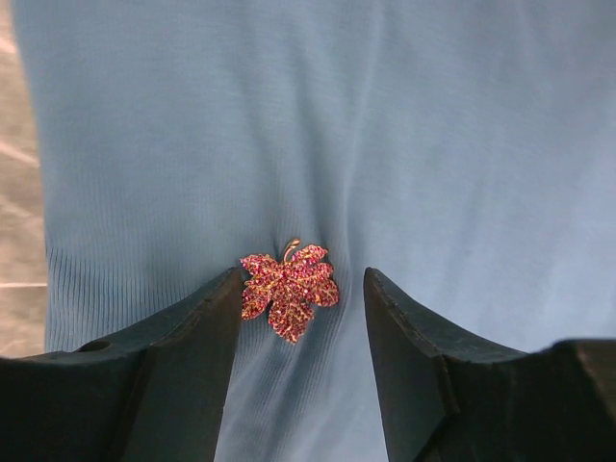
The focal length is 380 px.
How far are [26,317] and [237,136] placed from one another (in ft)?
0.332

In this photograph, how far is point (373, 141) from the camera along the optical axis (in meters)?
0.151

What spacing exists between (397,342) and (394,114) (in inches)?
3.76

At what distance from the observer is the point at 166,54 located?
120mm

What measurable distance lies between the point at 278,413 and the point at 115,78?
0.153m

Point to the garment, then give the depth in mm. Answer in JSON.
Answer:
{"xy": [404, 125], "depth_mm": 152}

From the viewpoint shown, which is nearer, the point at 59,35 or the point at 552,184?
the point at 59,35

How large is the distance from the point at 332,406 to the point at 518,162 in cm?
14.6

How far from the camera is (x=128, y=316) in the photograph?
0.142 m

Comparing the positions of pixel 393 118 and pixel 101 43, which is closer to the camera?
pixel 101 43

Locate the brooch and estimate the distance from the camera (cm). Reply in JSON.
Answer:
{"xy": [289, 291], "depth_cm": 15.6}

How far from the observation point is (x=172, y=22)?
0.381 feet

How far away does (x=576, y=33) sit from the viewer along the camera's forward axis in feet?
0.528

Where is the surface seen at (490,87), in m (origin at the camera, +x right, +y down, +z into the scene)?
(0.073, -0.059, 0.157)

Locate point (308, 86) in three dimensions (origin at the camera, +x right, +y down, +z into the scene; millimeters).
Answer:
(-2, -50, 131)

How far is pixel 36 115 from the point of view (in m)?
0.118

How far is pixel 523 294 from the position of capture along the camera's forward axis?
201 mm

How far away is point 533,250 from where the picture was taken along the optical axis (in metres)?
0.194

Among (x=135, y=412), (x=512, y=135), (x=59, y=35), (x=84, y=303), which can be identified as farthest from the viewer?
(x=512, y=135)
